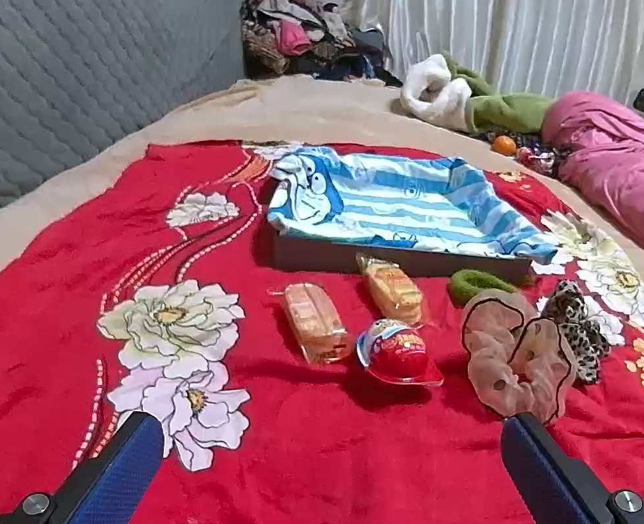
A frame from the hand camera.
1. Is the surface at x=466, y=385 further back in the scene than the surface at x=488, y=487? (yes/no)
yes
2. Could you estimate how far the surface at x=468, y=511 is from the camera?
20.0 cm
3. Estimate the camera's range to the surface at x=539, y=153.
91.3 cm
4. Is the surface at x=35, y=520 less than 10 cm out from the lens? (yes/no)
yes
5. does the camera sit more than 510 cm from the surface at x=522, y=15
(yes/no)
no
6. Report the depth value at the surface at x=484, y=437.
24.4 cm
